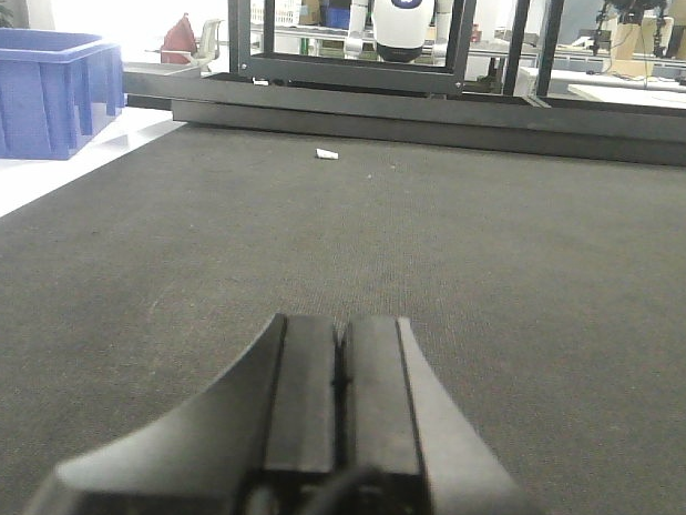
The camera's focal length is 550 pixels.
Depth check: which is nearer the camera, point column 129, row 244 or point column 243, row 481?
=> point column 243, row 481
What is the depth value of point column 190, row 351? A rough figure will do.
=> 362 mm
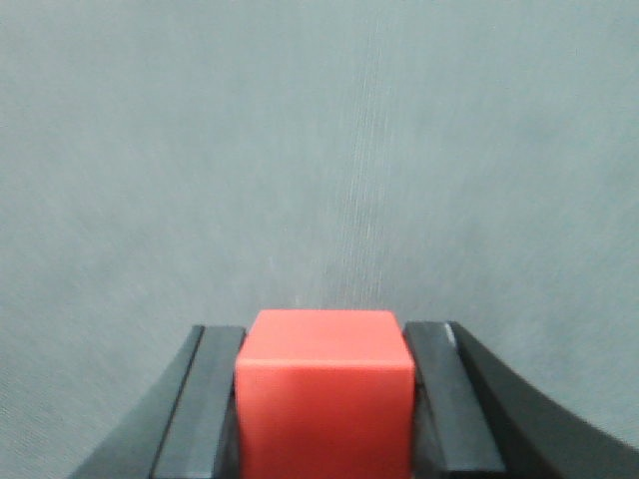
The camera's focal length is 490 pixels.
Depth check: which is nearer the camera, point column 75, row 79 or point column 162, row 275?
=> point column 162, row 275
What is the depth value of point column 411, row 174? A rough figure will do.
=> 344 mm
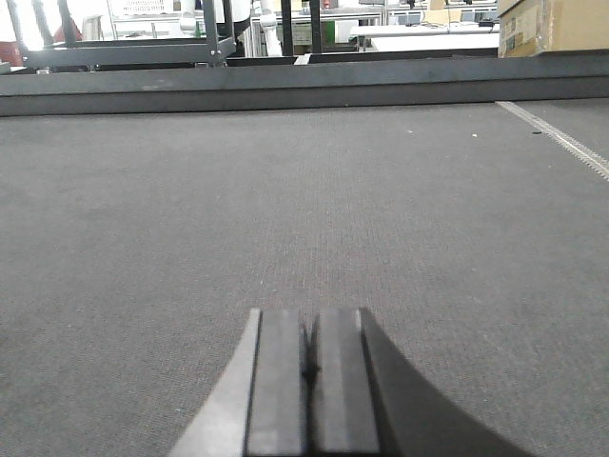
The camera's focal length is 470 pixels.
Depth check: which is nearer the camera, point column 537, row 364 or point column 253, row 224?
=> point column 537, row 364
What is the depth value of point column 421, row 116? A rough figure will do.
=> 805 mm
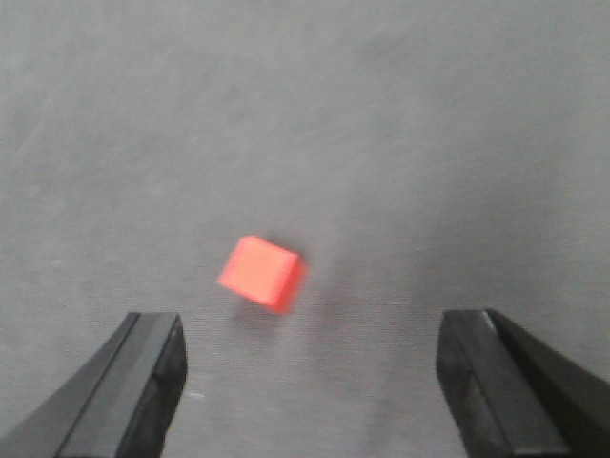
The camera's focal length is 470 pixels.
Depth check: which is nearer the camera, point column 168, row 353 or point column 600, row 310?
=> point column 168, row 353
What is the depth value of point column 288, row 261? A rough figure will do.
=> 291 mm
